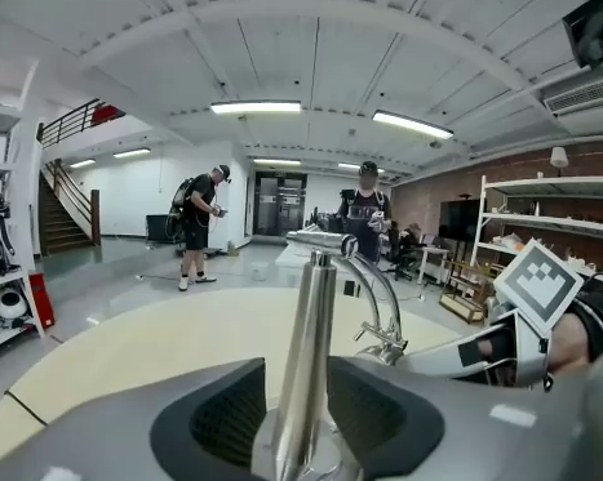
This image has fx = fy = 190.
The distance between the camera and point (196, 102) comes out to 2.76 meters.
The distance between the camera and point (307, 151) comes out to 4.98 meters.
The distance between the camera and point (160, 129) comes out to 3.10 meters.
The distance between the camera and point (342, 170) comes out to 4.84 meters.
The distance between the camera and point (309, 164) comes out to 4.80 meters.
The distance between the camera and point (399, 265) comes out to 4.07 meters.
As the crow flies, point (399, 265) to point (309, 164) is 3.23 meters.
